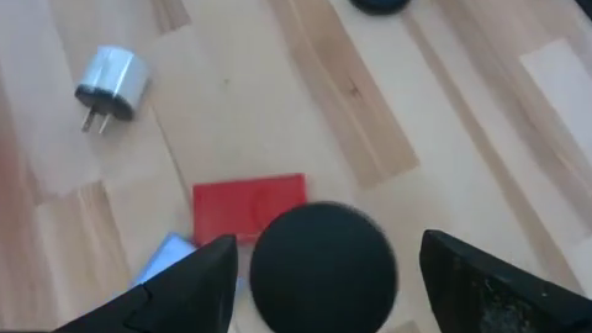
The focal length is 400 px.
Determine whether the red block located at 249,207 or the sand timer located at 323,278 is closer to the camera. Reply in plain English.
Answer:
Should be the sand timer.
Give the depth of point 284,46 relative to the camera. Reply in plain English.
Answer:
26.1 centimetres from the camera.
What's the as-the-crow-flies distance from point 172,115 to the red block located at 249,207? Reply in plain English.
Answer:
I get 8.5 centimetres.
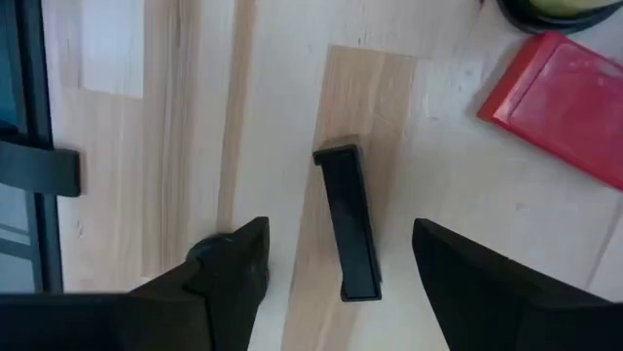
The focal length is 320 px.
Determine whether point 444,196 or the black bar located at 348,223 is closer to the camera. Reply in plain English.
Answer:
Should be the black bar located at 348,223.
Give the depth of point 339,203 relative to the camera. Reply in plain English.
Answer:
11.4 centimetres from the camera.
What's the as-the-crow-flies distance from point 94,15 to point 532,165? Reply in plain English.
Answer:
I get 20.8 centimetres.
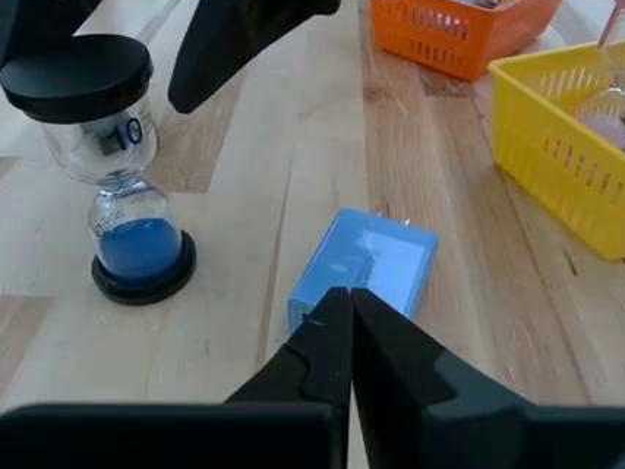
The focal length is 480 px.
Determine whether the block located at 365,267 or point 447,263 is closer to the camera. Reply in plain English.
Answer:
Should be the block located at 365,267.
Give the depth of point 223,229 relative to the camera. Reply in plain English.
Answer:
23.7 centimetres from the camera.
What's the as-the-crow-flies distance from the block located at 365,267 to point 447,263? Reply in plain English.
Answer:
I get 5.7 centimetres.
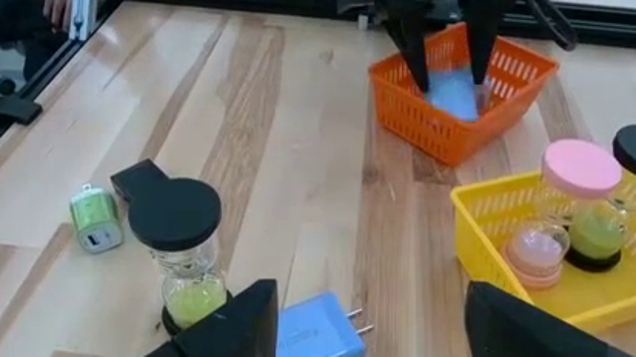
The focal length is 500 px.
Determine whether the adapter located at 456,91 or the black cap located at 174,213 is closer to the camera. Reply in plain English.
Answer:
Should be the black cap.
Give the depth of the green-and-white charger located at 94,217 relative to the camera. Reply in plain English.
Answer:
33.9 centimetres from the camera.
What's the as-the-crow-flies distance from the green-and-white charger located at 94,217 to the black cap located at 174,213? Reply in plain English.
Answer:
I get 11.8 centimetres.
